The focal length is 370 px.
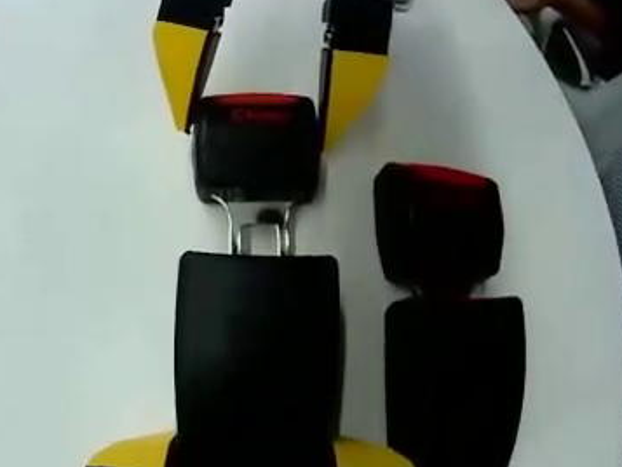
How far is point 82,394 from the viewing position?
11.2cm

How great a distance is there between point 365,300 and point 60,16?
274 mm

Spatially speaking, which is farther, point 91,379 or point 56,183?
point 56,183

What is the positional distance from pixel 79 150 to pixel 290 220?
0.108m

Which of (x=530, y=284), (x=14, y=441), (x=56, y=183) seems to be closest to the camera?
(x=14, y=441)

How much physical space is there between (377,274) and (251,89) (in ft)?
0.355

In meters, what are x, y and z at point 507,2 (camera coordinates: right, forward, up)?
(0.208, 0.277, 0.228)

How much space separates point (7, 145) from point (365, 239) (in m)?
0.190

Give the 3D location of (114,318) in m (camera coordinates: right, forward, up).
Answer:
(-0.076, 0.126, -0.033)

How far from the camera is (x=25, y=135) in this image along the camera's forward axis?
14.8 centimetres

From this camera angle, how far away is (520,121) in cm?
20.3

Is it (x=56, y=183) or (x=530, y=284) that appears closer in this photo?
(x=56, y=183)

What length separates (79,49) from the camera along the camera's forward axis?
17.4 cm

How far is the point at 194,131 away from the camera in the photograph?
142 millimetres

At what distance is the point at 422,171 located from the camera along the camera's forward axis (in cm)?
14.0

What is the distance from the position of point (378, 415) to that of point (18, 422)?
0.150 metres

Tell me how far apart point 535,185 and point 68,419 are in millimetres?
259

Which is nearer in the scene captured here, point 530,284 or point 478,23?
point 530,284

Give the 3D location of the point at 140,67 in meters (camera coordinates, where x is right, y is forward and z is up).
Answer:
(-0.090, 0.173, 0.094)

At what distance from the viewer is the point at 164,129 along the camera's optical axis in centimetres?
15.9

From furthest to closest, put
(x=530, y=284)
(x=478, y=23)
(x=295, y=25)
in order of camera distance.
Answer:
(x=478, y=23) → (x=295, y=25) → (x=530, y=284)

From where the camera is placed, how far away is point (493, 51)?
229 mm

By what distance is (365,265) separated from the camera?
0.150 m
